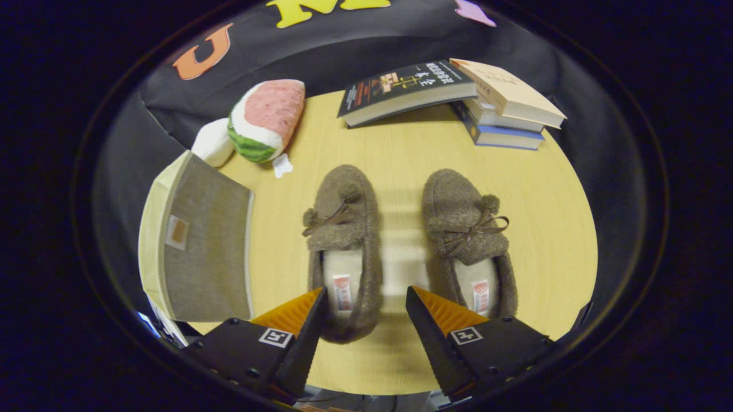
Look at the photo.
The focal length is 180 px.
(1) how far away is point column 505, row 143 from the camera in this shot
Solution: 25.6 cm
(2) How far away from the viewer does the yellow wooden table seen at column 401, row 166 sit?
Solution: 28.7 cm
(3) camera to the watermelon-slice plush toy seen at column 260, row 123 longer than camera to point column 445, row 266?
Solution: yes
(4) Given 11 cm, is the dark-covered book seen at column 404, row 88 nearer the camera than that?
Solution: no
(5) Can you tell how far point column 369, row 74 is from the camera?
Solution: 44.8 cm
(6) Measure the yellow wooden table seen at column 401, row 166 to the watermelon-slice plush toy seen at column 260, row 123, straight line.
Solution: 26.9 cm
